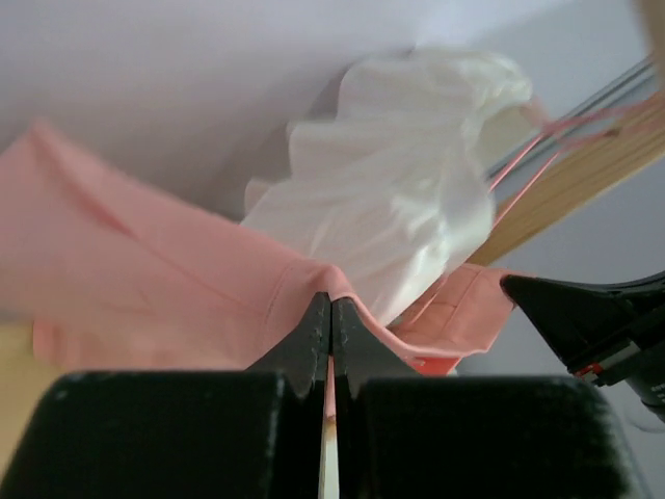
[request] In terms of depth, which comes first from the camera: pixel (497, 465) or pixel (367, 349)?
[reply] pixel (497, 465)
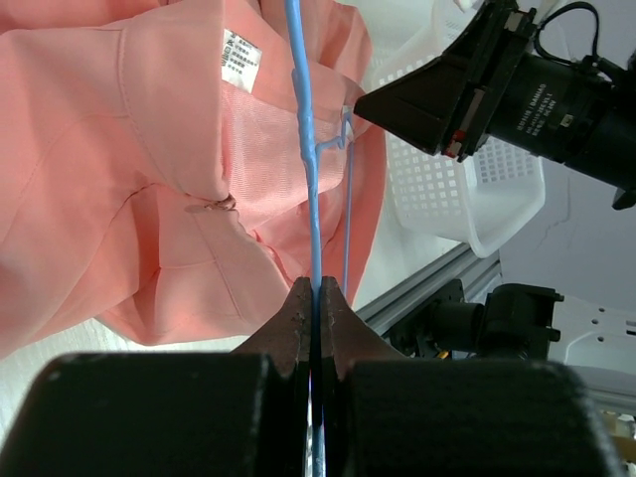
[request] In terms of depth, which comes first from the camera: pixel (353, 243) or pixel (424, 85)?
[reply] pixel (424, 85)
